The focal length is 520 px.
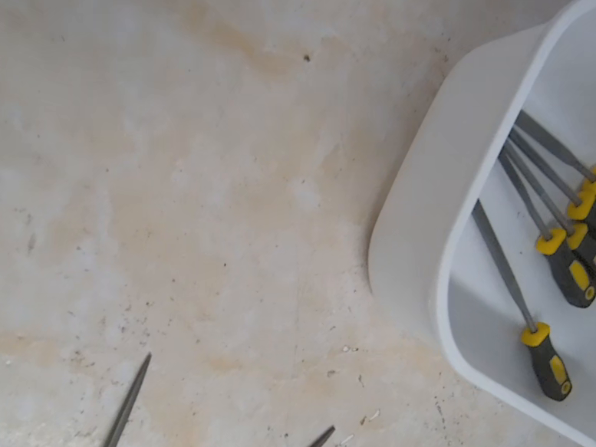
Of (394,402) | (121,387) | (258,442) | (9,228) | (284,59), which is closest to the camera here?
(9,228)

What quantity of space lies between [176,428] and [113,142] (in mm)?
125

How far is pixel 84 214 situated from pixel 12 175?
0.096 feet

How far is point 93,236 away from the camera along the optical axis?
199 millimetres

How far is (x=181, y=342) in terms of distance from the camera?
225 mm

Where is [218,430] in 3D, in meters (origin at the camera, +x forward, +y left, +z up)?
(0.241, 0.040, -0.096)

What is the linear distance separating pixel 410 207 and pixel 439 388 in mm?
130

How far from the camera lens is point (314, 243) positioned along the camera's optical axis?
0.256m

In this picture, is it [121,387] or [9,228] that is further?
[121,387]

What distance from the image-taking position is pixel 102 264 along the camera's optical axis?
7.97 inches

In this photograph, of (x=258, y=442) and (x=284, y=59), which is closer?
(x=284, y=59)

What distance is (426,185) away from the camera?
24.2 cm

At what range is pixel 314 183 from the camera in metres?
0.251

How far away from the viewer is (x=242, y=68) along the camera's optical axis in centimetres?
22.5

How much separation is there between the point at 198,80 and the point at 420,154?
11.0 centimetres

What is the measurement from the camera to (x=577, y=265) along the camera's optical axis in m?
0.340

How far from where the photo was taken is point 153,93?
0.206 m

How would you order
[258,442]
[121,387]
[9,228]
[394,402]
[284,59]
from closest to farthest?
[9,228] → [121,387] → [284,59] → [258,442] → [394,402]

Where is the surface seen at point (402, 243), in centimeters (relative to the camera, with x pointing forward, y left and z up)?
(24.0, -4.5, -1.0)

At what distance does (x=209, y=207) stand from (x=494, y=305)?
194mm

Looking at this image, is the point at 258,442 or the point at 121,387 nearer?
the point at 121,387

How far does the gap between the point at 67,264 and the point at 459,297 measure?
21.8 centimetres

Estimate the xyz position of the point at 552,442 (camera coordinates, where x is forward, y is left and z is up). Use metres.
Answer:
(0.391, -0.183, -0.152)
